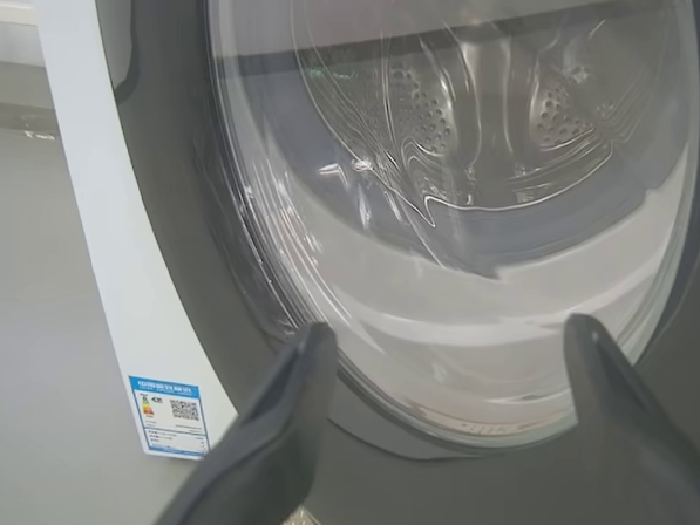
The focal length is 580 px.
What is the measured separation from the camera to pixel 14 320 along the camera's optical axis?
0.87 m

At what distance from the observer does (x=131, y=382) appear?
1.960ft

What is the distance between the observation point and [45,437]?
70.3 centimetres

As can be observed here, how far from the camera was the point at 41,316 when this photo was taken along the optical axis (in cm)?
87.3

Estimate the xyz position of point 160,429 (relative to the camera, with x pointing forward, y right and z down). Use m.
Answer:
(0.628, -0.184, 0.165)

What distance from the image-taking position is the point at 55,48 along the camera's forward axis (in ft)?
1.39

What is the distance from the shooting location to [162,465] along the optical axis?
2.201 feet

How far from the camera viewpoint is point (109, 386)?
2.504 feet

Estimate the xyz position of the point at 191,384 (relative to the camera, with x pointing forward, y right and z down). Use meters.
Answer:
(0.583, -0.143, 0.113)

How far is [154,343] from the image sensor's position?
56.1 cm

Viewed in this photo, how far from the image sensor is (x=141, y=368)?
583 millimetres

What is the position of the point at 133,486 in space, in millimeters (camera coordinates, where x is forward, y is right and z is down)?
(653, -216, 228)
